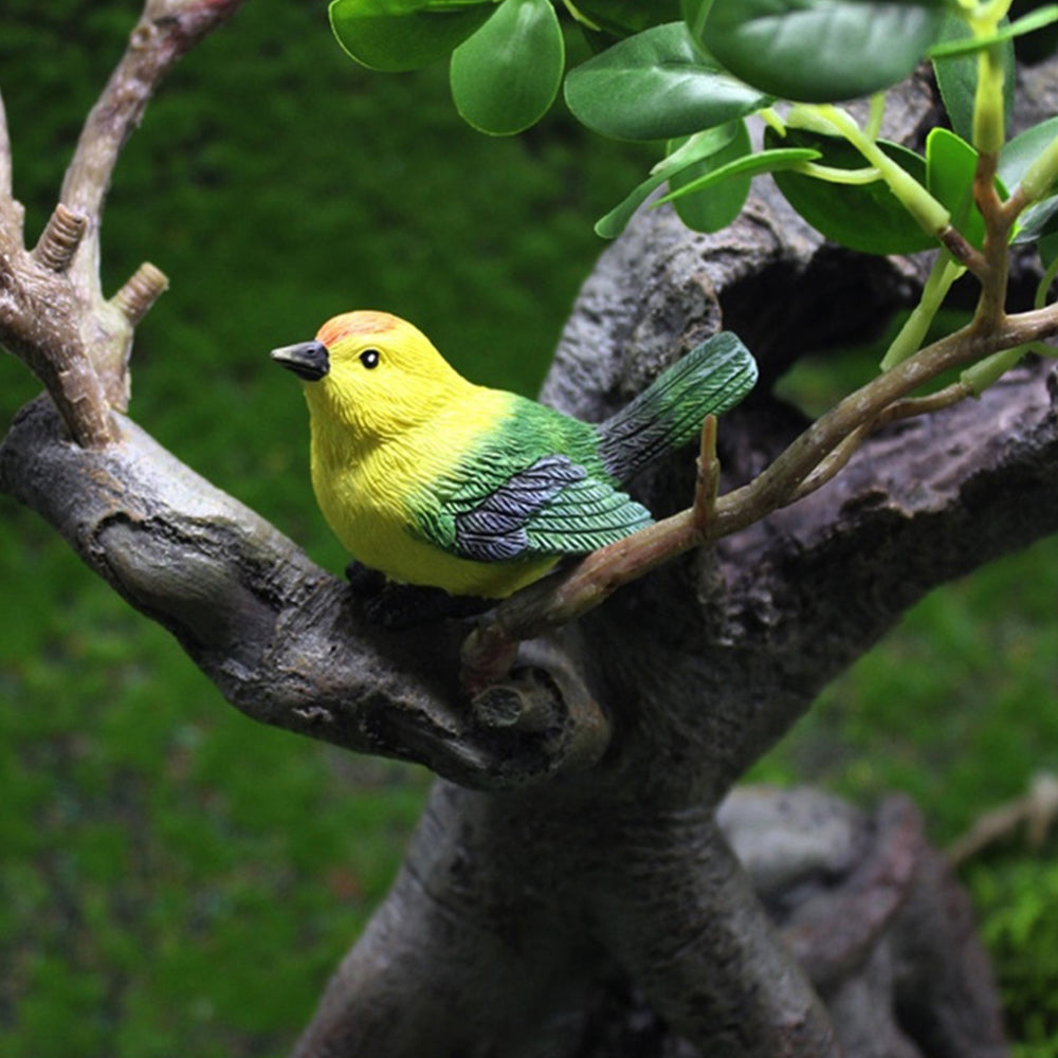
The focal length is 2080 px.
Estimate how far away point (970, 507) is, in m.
0.490
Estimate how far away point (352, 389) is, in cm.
40.7
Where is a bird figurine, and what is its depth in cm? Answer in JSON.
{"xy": [479, 455], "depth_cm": 41.3}
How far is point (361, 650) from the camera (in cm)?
43.9
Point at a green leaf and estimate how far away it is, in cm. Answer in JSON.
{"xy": [656, 88], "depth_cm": 37.3}
